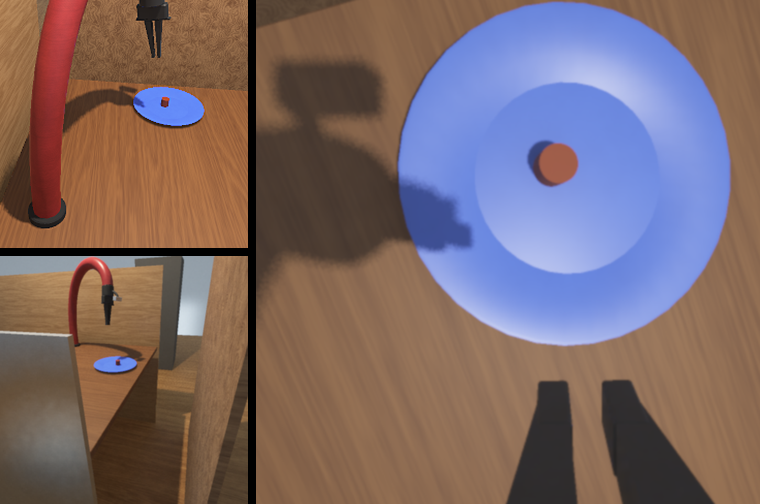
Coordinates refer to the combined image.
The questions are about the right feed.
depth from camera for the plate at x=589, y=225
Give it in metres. Its depth is about 0.374 metres.
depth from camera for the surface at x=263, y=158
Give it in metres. Its depth is about 0.349 metres.
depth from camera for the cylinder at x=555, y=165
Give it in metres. Its depth is about 0.338 metres.
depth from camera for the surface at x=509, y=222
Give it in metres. Its depth is about 0.367 metres.
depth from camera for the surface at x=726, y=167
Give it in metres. Its depth is about 0.371 metres.
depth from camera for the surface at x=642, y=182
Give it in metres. Its depth is about 0.377 metres.
